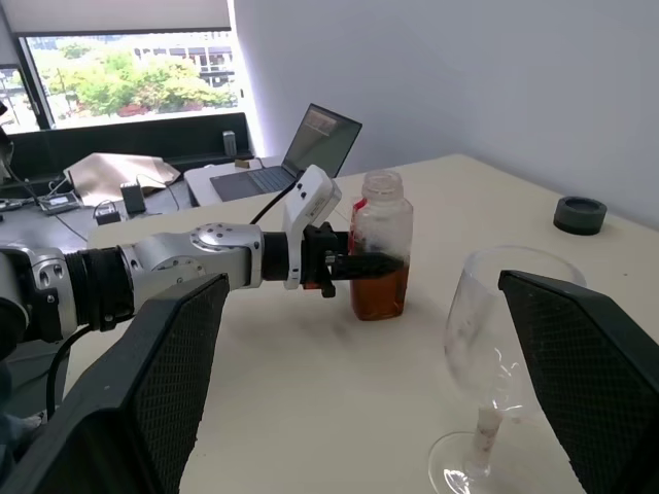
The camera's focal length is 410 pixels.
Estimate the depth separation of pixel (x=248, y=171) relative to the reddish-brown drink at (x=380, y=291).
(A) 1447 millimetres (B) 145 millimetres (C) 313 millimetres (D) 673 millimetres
D
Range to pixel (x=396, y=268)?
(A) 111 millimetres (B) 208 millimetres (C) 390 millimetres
C
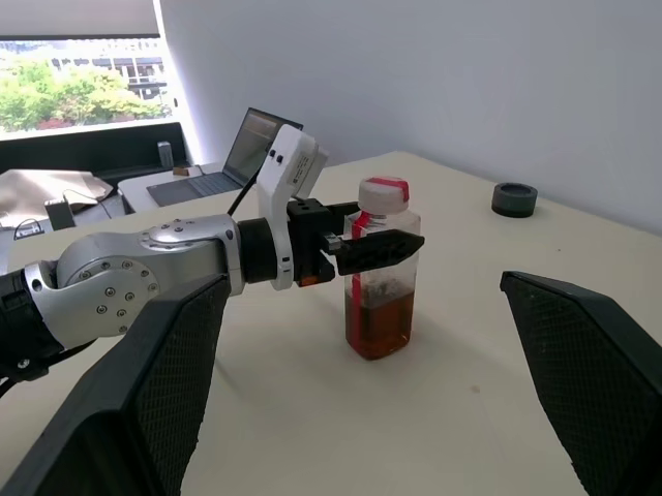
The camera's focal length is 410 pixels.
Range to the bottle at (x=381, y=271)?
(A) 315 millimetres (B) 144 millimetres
A
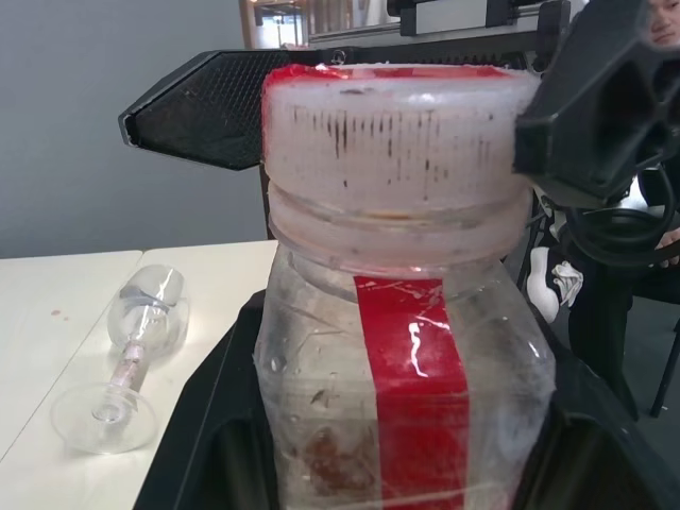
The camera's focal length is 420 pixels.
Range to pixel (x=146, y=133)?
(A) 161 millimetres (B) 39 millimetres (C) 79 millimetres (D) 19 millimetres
C
